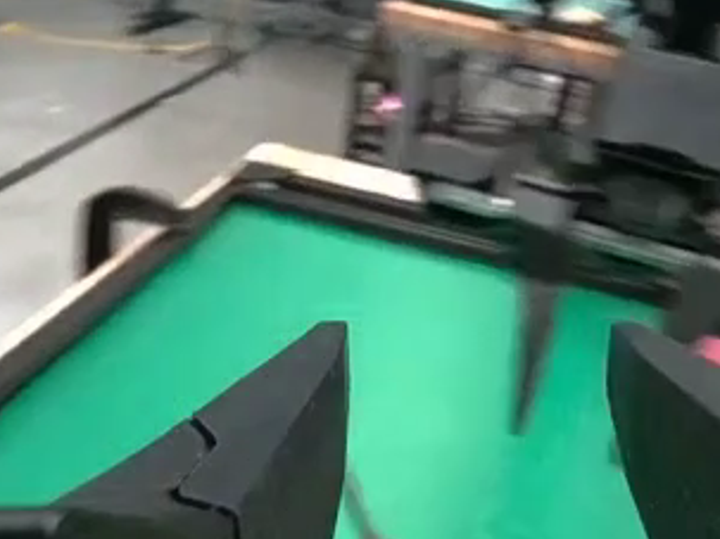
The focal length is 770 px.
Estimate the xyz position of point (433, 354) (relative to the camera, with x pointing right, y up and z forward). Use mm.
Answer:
(58, -66, 606)

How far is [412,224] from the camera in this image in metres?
0.781

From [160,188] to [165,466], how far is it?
270.3cm

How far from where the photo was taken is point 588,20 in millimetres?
1981

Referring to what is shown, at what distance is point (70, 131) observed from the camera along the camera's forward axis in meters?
2.993

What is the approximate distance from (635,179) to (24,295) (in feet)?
6.530

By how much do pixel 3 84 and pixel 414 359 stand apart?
326.1 cm

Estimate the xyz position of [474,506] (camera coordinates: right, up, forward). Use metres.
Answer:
(0.070, -0.144, 0.472)

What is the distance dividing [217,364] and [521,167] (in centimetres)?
32.5

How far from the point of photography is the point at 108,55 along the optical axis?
385.0 cm

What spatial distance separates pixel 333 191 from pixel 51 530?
2.607 feet

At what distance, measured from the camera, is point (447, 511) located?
0.466 meters

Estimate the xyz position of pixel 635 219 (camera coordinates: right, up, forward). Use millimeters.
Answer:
(103, 19, 280)

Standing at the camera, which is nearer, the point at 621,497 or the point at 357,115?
the point at 621,497

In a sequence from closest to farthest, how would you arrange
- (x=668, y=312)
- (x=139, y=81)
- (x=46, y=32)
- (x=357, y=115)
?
1. (x=668, y=312)
2. (x=357, y=115)
3. (x=139, y=81)
4. (x=46, y=32)

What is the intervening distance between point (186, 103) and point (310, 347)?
3.493 m

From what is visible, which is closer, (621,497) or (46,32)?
(621,497)

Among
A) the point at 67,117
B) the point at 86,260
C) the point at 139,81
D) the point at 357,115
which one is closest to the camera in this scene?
the point at 86,260

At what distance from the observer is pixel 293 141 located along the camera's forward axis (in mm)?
3218

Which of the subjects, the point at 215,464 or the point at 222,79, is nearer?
the point at 215,464

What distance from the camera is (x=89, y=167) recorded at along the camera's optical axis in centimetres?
274.3

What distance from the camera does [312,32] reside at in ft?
14.878

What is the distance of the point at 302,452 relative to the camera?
0.258ft
